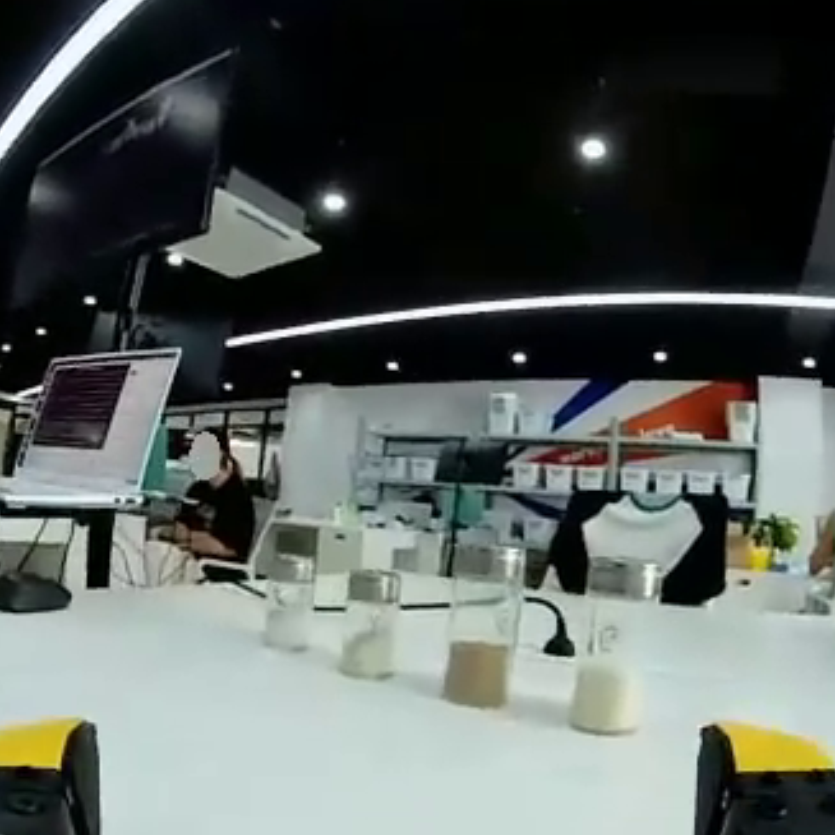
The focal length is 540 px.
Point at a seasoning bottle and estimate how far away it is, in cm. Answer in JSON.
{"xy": [486, 603], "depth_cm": 38.3}
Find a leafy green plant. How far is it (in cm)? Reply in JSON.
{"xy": [774, 529], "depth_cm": 253.5}
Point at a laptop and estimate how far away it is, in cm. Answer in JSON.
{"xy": [100, 407], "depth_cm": 78.9}
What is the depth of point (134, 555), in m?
2.168
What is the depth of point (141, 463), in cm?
72.9
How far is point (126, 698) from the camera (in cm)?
30.2
